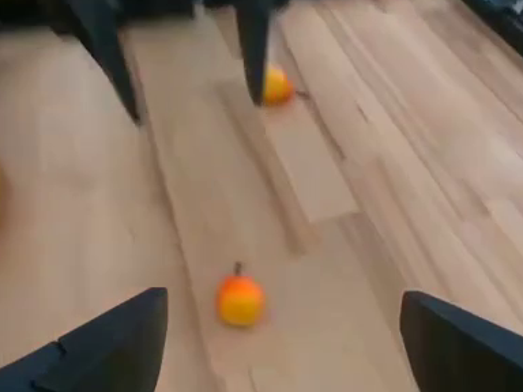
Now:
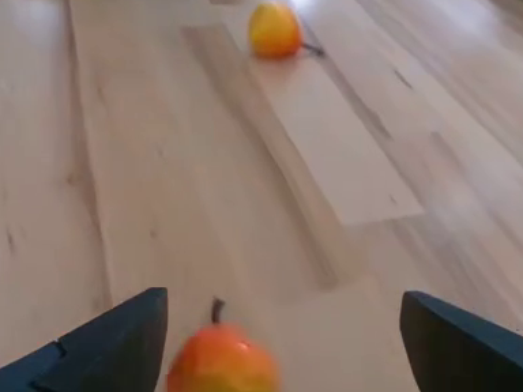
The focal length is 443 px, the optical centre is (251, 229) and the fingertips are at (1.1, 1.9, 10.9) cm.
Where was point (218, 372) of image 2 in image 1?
[237, 294]
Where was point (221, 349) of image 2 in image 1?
[238, 285]
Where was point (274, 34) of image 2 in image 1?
[276, 89]
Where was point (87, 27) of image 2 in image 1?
[155, 95]
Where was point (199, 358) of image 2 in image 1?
[228, 289]
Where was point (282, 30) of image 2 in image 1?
[281, 85]
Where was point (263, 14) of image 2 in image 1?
[269, 73]
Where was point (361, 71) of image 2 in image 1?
[334, 108]
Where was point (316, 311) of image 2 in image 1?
[290, 267]
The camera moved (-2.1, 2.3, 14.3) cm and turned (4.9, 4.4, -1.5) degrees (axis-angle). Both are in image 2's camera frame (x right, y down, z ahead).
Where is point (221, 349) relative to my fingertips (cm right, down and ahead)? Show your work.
Same point in image 1: (238, 285)
Lens distortion: small, but the parallax is too slight for a reliable depth
Estimated depth ≈ 11.4 cm
Right of the camera = (x - centre x) · depth / focal length = (221 - 251) · 11.4 / 443 = -0.8 cm
Down from the camera = (y - centre y) · depth / focal length = (349 - 229) · 11.4 / 443 = 3.1 cm
From the fingertips = (right, down, depth) - fingertips = (-0.8, 3.1, 11.4) - (1.1, 1.9, 10.9) = (-1.9, 1.2, 0.5) cm
Between the fingers? maybe
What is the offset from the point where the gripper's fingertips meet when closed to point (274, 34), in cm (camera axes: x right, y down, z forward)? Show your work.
Same point in image 1: (276, 89)
Lens distortion: small
With the camera's turn undone = (276, 89) rotated by (-4.9, -4.4, 1.5) degrees = (245, 130)
Shift in y = 130 - 34 = 96 px
Pixels from centre = 130 - 229 = -99 px
Depth = (focal length · move down - pixels from centre · move ahead) / shift = (443 · 2.3 - (-99) · 14.3) / 96 = (1018.9 - (-1415.7)) / 96 = 2434.6 / 96 = 25.4 cm
Right of the camera = (x - centre x) · depth / focal length = (274 - 251) · 25.4 / 443 = 1.3 cm
Down from the camera = (y - centre y) · depth / focal length = (34 - 229) · 25.4 / 443 = -11.2 cm
From the fingertips = (right, down, depth) - fingertips = (1.3, -11.2, 25.4) - (1.1, 1.9, 10.9) = (0.2, -13.1, 14.5) cm
Between the fingers? no
